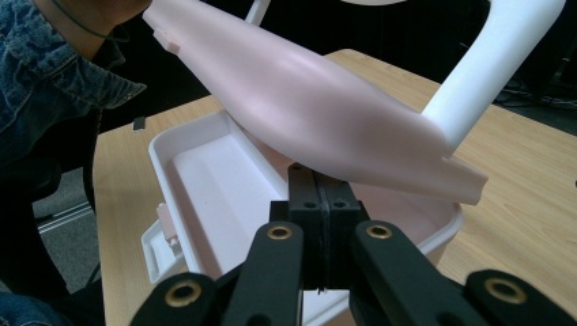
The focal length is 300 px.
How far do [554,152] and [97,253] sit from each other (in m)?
1.368

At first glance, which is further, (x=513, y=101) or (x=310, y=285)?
(x=513, y=101)

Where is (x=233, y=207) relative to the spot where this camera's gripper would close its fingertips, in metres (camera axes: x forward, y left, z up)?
(0.115, 0.051, -0.028)

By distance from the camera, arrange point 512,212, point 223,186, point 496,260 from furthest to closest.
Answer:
point 512,212 > point 496,260 > point 223,186

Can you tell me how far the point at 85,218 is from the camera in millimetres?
1292

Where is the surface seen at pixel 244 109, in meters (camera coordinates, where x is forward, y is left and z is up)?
(0.090, 0.013, 0.016)

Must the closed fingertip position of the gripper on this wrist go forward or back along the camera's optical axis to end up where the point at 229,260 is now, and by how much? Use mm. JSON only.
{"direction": "forward", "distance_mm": 79}

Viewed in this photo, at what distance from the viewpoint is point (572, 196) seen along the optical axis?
328mm

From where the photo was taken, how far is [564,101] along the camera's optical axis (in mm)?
1532

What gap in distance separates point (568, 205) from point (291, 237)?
0.396 meters

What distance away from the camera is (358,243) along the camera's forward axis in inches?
2.66

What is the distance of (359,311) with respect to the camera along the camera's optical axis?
7.2 centimetres

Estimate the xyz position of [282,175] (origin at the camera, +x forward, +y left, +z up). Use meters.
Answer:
(0.227, 0.004, -0.010)

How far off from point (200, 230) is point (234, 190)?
0.042 metres

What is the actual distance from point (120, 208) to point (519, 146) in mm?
545

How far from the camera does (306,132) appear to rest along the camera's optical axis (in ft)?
0.262

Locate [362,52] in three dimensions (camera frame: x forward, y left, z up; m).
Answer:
(1.546, -0.391, 0.580)

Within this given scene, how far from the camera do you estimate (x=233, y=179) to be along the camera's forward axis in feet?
0.822

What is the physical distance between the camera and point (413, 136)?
0.294ft

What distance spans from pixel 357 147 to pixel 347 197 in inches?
0.57

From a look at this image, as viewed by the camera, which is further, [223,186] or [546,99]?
[546,99]

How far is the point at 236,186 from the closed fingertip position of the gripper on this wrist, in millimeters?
141

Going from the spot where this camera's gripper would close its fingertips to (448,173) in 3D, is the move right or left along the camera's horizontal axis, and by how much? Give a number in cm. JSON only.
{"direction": "right", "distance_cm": 5.3}

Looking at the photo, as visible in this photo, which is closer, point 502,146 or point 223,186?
point 223,186

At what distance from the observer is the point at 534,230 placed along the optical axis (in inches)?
11.88

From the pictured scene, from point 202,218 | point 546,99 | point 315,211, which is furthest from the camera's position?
point 546,99

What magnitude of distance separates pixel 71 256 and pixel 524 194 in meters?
1.409
